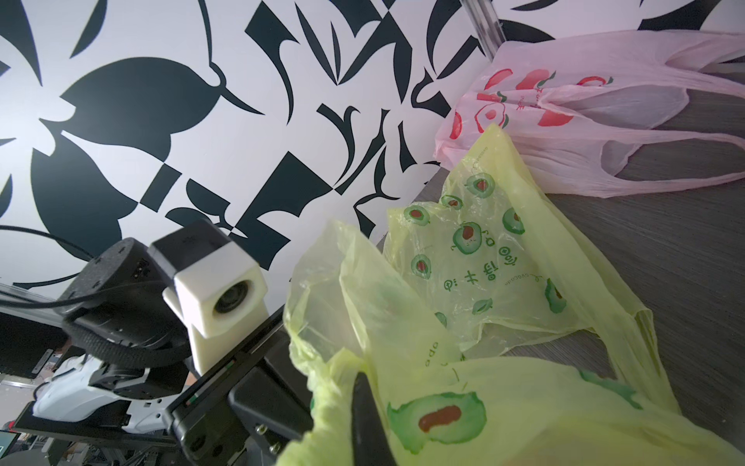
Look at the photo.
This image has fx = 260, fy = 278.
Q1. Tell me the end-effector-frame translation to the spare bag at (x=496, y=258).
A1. Right: 21.7 centimetres, down: 13.0 centimetres, forward: 29.7 centimetres

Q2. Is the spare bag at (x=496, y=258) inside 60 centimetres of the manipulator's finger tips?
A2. Yep

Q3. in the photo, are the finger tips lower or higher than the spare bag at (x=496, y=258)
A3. Lower

